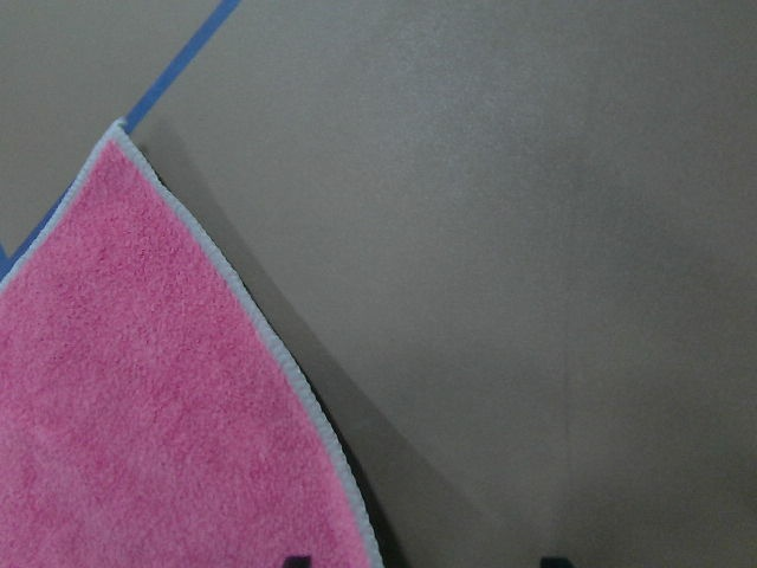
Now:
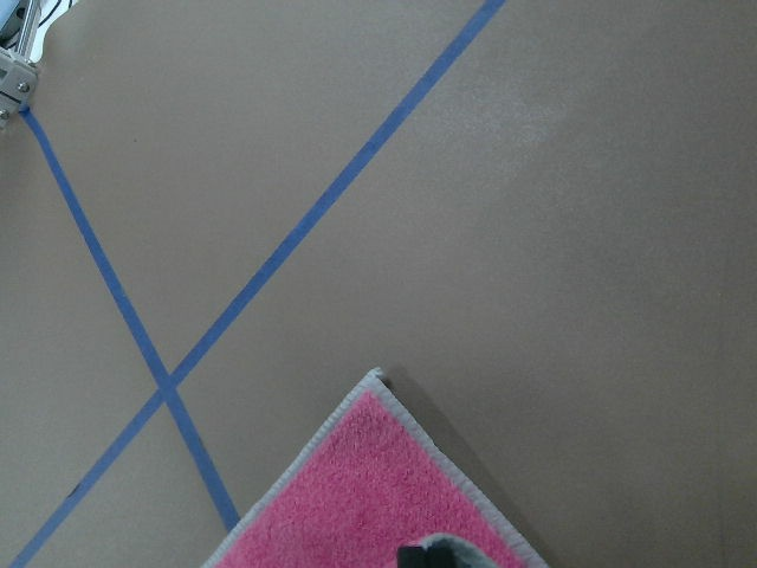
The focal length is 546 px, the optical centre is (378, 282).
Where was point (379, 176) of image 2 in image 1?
[243, 25]
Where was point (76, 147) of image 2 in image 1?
out of view
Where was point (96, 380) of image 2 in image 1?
out of view
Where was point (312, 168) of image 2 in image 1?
[173, 22]
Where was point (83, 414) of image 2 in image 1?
out of view
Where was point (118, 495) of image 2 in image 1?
out of view
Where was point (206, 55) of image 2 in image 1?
out of view
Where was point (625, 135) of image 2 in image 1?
out of view
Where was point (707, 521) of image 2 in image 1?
[557, 363]
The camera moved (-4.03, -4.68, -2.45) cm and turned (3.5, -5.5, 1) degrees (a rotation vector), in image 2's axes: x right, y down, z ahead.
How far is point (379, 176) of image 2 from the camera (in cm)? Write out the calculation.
Match in image 1: (243, 25)
Lens distortion: small
With the camera's turn undone = (243, 25) rotated by (-3.5, 5.5, -1) degrees = (296, 71)
Disparity in y = 71 - 176 = -105 px
Pixels from centre = 71 - 282 = -211 px
Depth = (focal length · move down - pixels from centre · move ahead) / disparity = (546 · (-4.68) - (-211) · (-2.45)) / (-105) = (-2555.28 - 516.95) / (-105) = -3072.23 / (-105) = 29.3 cm
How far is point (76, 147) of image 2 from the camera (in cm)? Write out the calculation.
Match in image 1: out of view, so can't triangulate
Estimated depth ≈ 45.8 cm
